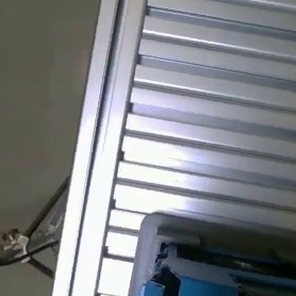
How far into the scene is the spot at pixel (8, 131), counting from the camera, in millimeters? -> 1236 millimeters
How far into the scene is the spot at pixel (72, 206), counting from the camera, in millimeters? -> 357 millimeters
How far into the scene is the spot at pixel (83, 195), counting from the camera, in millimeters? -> 358 millimeters
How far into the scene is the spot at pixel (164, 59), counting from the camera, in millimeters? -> 369 millimeters
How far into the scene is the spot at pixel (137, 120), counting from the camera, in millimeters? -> 363 millimeters
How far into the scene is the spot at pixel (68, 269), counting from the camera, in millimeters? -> 350 millimeters
